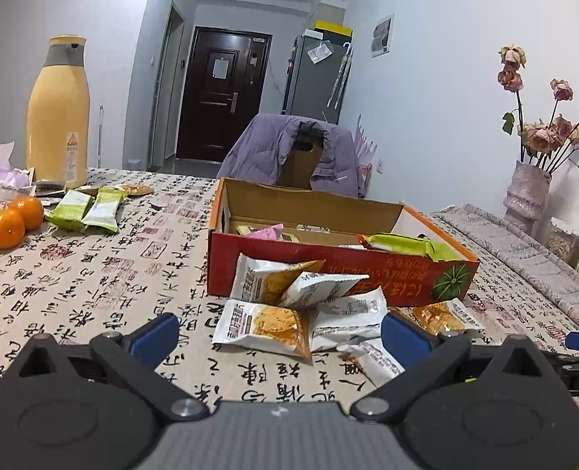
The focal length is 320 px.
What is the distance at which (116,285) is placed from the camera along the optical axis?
0.290 metres

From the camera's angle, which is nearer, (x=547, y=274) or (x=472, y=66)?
(x=547, y=274)

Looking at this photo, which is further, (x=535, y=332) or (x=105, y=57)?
(x=105, y=57)

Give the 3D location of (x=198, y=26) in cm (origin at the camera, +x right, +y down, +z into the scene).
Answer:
(-134.2, -315.7, 389.7)

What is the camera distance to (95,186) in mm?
563

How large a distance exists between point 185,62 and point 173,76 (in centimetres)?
56.8

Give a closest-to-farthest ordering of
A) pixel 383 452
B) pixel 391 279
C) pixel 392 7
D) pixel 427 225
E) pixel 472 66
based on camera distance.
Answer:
pixel 383 452, pixel 391 279, pixel 427 225, pixel 472 66, pixel 392 7

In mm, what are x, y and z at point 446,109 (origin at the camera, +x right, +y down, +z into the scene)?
(790, -630, 1361)

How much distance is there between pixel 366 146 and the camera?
7.773ft

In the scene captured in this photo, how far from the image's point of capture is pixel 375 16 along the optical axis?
225.6 centimetres

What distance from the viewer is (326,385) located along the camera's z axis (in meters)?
0.229

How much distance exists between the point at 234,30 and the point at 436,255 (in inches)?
193.97

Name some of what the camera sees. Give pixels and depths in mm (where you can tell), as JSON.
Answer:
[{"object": "red cardboard box", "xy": [338, 269]}, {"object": "purple jacket", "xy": [266, 147], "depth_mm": 1281}, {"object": "tall yellow bottle", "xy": [58, 112], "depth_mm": 439}]

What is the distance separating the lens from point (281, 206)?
1.722ft

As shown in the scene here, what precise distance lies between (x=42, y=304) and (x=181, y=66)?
15.191 feet

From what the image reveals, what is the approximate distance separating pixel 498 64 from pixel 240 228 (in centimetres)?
127.6

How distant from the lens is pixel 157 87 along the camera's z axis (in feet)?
10.527

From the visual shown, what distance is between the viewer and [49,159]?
0.461m
